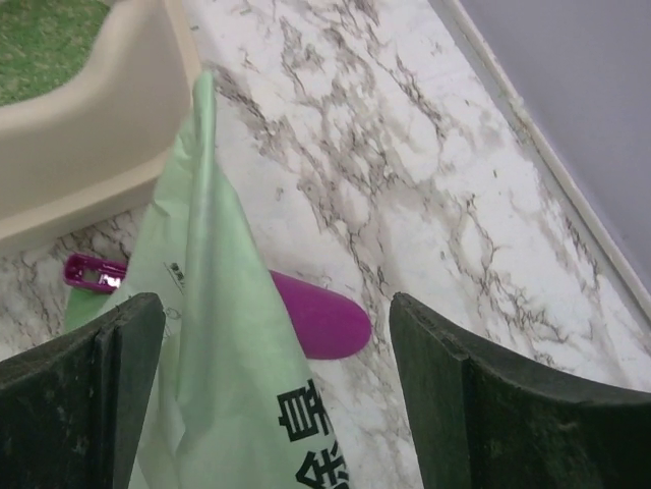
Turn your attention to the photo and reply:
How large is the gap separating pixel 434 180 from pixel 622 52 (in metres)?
0.177

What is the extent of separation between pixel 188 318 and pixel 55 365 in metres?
0.077

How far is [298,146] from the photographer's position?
40.1 centimetres

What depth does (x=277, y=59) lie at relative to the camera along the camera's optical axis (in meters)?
0.426

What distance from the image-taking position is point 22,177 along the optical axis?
0.763 feet

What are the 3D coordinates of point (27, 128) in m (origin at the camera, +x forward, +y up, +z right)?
(0.211, 0.059, -0.151)

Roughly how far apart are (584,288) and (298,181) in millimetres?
275

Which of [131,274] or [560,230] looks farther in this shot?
[560,230]

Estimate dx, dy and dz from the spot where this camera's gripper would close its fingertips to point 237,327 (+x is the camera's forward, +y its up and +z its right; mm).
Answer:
(29, -14, -19)

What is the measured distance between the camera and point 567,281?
413 millimetres

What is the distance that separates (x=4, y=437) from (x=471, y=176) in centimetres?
42.0

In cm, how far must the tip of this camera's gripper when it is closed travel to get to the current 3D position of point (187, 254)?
4.4

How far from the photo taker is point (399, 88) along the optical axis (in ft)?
1.461

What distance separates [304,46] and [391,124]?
4.62 inches

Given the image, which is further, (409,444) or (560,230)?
(560,230)

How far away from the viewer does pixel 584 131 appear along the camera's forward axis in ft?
1.422

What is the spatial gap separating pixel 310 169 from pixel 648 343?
1.105 ft

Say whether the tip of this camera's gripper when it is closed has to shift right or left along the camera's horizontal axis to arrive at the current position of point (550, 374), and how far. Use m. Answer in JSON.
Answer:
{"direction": "right", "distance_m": 0.058}

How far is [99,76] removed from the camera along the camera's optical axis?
0.216 meters

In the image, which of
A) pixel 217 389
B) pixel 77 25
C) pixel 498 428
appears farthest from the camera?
pixel 77 25

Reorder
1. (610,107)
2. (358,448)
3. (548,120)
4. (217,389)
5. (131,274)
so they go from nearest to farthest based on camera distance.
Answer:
(217,389)
(131,274)
(358,448)
(610,107)
(548,120)

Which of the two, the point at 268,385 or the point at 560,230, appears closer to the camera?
the point at 268,385

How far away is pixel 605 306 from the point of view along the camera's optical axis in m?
0.414

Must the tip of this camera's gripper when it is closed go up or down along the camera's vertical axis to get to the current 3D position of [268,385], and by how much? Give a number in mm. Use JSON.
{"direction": "down", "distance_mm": 36}

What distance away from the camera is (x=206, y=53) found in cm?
41.2

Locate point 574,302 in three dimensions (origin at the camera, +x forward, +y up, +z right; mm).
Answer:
(408, -51, 220)

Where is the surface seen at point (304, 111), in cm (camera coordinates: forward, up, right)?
(41.4, 12.4, -2.0)
